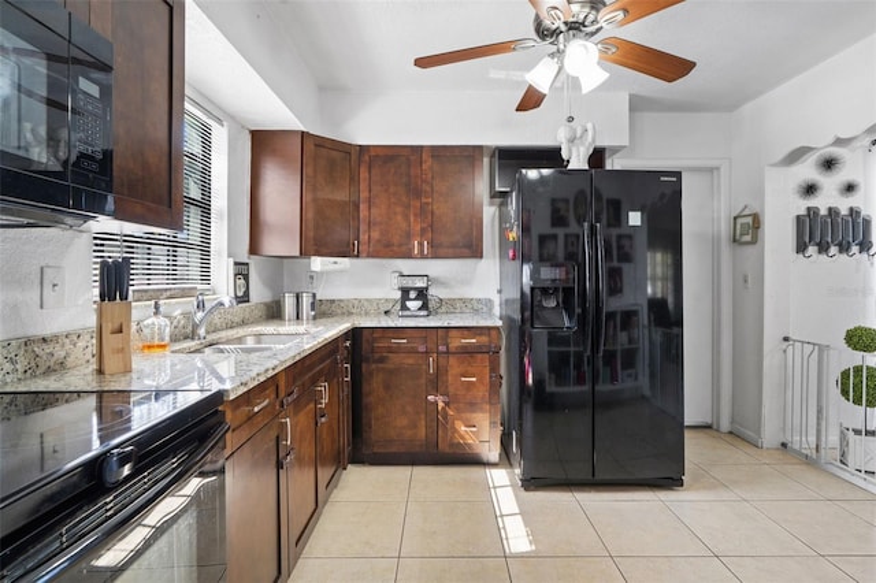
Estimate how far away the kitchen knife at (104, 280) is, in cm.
148.9
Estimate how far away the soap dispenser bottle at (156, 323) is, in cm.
181.7
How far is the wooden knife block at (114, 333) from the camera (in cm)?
146.0
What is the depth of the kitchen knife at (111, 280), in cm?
150.1
